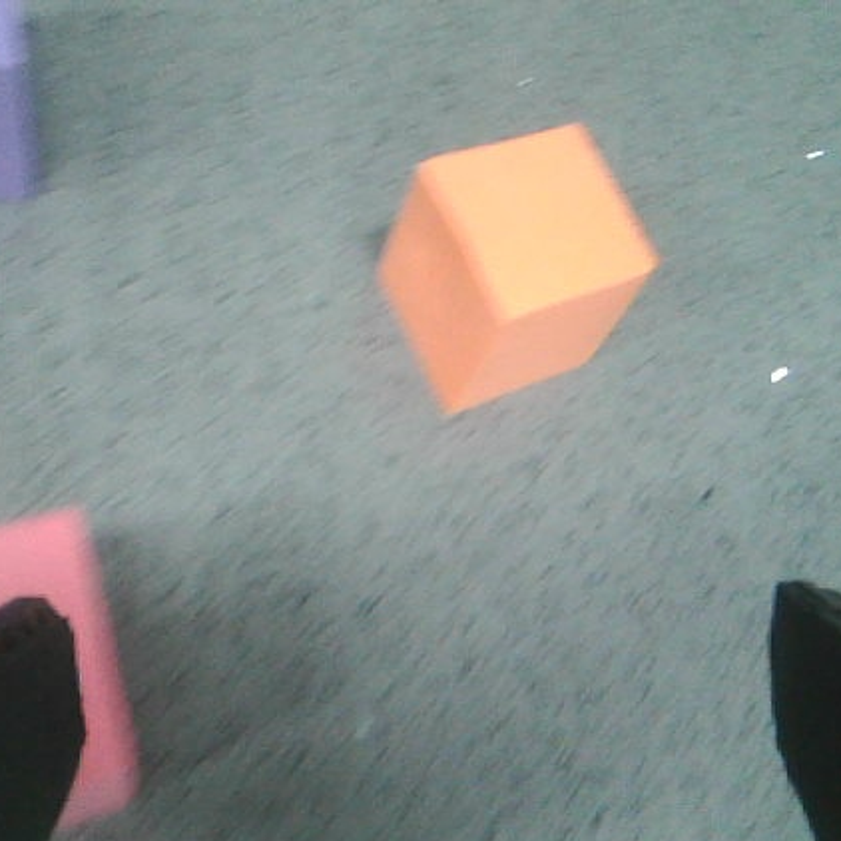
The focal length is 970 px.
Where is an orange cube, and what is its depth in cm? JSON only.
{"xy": [521, 254], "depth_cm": 29.5}
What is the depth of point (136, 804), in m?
0.26
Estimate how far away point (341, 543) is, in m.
0.31
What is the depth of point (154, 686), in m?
0.28
